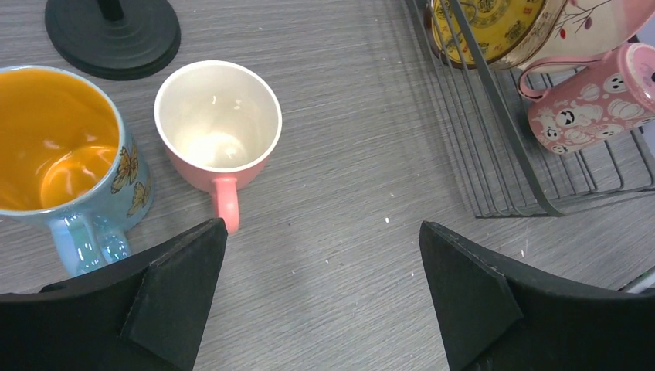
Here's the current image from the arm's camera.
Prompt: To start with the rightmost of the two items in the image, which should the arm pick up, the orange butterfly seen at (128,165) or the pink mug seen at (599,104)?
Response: The pink mug.

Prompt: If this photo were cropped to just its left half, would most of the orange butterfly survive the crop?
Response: Yes.

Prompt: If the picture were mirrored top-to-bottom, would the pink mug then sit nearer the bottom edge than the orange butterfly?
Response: Yes.

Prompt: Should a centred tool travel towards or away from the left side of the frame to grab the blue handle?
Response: Towards.

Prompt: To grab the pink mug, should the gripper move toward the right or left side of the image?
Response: Right.

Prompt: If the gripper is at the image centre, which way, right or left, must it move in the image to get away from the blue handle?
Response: Right.

